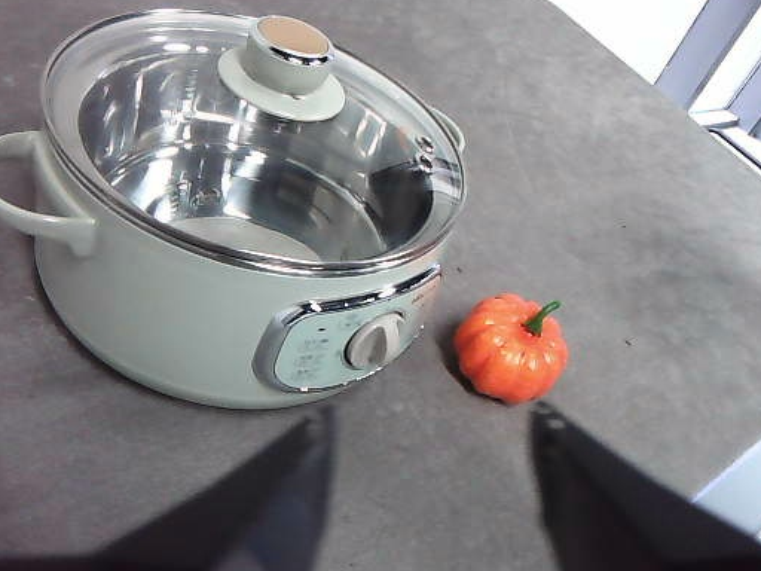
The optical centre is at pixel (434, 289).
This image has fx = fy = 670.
**Question:** Give three numbers, x, y, z, in centimetres: the position of the lid relative to the camera, with axes x right, y down, z forward.
**Answer:** (-13.7, -10.6, 47.0)

**Question:** What would the coordinates of the knob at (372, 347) be in the camera's reference frame (x right, y down, z forward), in centimetres?
**Answer:** (-3.4, 3.2, 37.2)

**Question:** With the camera at the origin and axes x right, y down, z forward, what are the coordinates of the pumpkin in centimetres?
**Answer:** (5.3, 4.1, 47.1)

